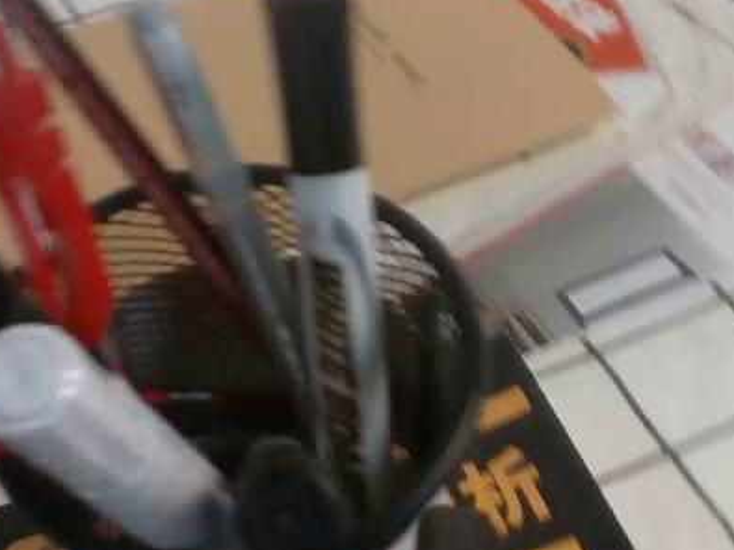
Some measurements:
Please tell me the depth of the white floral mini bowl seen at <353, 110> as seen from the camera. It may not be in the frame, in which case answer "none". none
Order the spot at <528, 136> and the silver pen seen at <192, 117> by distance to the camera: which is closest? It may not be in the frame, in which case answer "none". The silver pen seen at <192, 117>.
